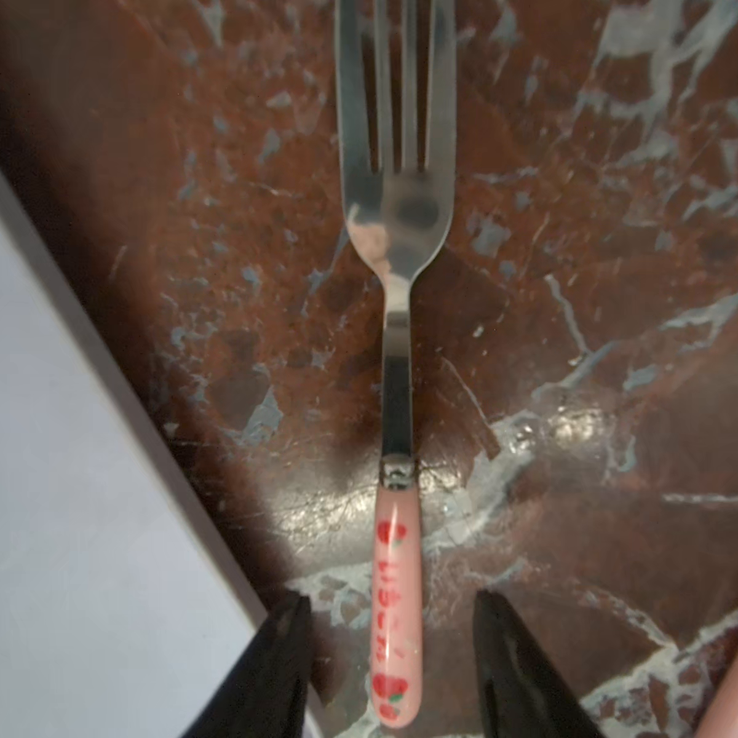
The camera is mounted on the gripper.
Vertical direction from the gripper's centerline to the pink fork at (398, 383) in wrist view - Up.
